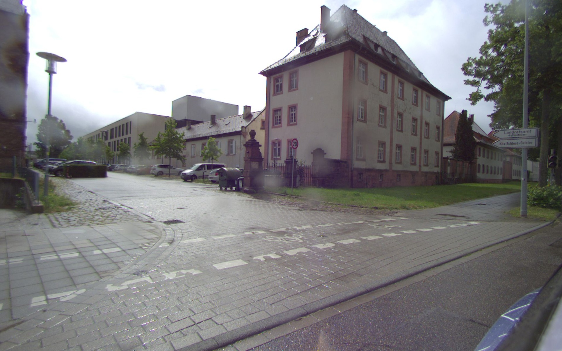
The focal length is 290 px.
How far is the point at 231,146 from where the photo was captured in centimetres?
3745

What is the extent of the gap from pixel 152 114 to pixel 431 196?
220 ft

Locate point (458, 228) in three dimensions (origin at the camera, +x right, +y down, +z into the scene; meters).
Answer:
(4.88, 1.46, 7.85)

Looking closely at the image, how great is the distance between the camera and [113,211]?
925 centimetres

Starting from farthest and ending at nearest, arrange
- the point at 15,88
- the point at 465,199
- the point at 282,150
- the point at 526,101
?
the point at 15,88 → the point at 282,150 → the point at 526,101 → the point at 465,199

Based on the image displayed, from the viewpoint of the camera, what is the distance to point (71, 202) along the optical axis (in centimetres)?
1050

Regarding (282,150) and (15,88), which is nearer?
(282,150)

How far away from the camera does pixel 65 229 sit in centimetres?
648

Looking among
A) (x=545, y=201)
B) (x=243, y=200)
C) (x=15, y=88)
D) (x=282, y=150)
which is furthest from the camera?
(x=15, y=88)

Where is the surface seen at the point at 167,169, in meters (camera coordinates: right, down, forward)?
(-15.15, -0.39, 40.19)

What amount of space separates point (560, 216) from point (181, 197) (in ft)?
52.2

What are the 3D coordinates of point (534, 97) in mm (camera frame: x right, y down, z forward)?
(21087, -5910, 23812)

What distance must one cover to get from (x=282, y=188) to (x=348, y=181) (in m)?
7.67

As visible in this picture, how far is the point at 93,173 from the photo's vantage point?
29924 millimetres

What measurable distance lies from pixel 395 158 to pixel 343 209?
2070 centimetres

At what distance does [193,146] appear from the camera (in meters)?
45.0

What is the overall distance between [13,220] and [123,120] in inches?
3059

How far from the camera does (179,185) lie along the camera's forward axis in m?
22.6

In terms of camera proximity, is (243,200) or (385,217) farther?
(243,200)

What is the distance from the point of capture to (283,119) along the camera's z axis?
29.7 metres

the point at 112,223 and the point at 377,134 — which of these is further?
the point at 377,134

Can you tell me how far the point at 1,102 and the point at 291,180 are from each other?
114 ft

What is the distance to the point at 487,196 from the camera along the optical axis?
19.3m
